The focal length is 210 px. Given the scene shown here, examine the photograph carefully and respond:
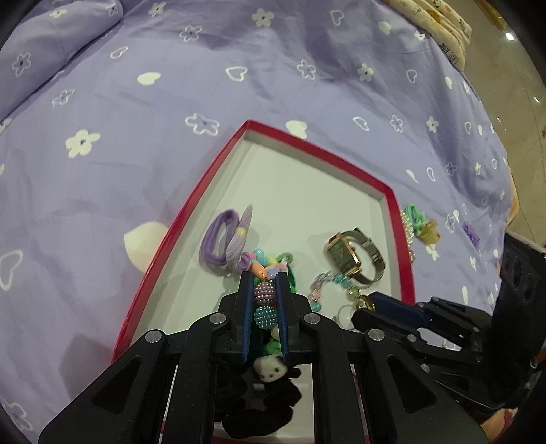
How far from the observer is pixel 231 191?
0.621 feet

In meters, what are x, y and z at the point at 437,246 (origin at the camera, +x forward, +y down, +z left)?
(0.265, 0.037, -0.295)

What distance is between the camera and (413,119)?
380 mm

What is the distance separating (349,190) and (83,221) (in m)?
0.289

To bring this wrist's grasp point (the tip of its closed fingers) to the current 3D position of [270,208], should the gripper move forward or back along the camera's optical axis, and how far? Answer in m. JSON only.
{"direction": "forward", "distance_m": 0.063}

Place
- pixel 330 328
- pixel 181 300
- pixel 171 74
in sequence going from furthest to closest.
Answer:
pixel 171 74 → pixel 181 300 → pixel 330 328

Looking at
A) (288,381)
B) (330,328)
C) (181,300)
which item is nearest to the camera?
(330,328)

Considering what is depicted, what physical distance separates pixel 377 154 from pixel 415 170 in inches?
5.10

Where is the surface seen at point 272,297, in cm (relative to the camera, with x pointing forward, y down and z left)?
(11.1, 4.0, -0.5)

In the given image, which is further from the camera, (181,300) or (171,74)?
(171,74)

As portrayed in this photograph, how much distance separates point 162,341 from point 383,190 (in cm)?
29.2

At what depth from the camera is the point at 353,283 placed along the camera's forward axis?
0.572ft

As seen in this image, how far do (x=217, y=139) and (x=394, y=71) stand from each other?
0.458m

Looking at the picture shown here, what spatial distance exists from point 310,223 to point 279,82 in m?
0.257

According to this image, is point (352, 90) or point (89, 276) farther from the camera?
point (352, 90)

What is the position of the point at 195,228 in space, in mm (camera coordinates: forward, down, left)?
(157, 3, 53)

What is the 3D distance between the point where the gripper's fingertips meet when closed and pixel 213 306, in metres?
0.038

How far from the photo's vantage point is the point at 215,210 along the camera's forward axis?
0.173m

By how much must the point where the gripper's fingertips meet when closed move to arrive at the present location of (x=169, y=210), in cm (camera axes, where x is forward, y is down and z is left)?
(2.4, -4.6, 7.4)

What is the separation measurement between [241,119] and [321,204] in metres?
0.150

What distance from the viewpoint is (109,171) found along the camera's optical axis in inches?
5.86

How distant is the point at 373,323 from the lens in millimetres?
121

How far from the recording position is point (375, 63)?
31.2 cm

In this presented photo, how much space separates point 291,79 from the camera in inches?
12.06

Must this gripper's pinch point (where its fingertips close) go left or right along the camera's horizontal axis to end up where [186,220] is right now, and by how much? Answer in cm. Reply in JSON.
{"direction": "left", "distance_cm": 5.4}

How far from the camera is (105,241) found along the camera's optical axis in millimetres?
123

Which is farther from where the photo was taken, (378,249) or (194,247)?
(378,249)
